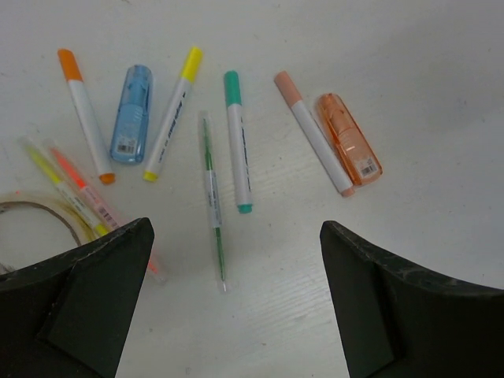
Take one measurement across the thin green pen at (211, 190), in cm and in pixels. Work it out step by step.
Physical span: about 15.6 cm
Edges: (202, 111), (224, 291)
Span in pixels = sqrt((224 - 202)^2 + (291 - 111)^2) = 181 px
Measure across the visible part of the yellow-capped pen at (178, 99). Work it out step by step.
Physical span: about 12.3 cm
Edges: (148, 180), (198, 48)
Span in pixels = sqrt((198 - 148)^2 + (180 - 48)^2) = 141 px
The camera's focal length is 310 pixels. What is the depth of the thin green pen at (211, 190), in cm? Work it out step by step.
Depth = focal length * physical span / span in pixels = 310 * 15.6 / 181 = 26.7 cm
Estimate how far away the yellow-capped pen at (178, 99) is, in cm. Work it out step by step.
Depth = focal length * physical span / span in pixels = 310 * 12.3 / 141 = 27.0 cm
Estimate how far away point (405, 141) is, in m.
0.277
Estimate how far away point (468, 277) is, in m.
0.269
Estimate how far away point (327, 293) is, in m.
0.264
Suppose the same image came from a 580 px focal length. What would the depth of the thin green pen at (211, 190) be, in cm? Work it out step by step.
Depth = focal length * physical span / span in pixels = 580 * 15.6 / 181 = 50.0 cm
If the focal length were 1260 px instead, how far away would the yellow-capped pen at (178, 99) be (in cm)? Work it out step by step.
Depth = focal length * physical span / span in pixels = 1260 * 12.3 / 141 = 109.9 cm
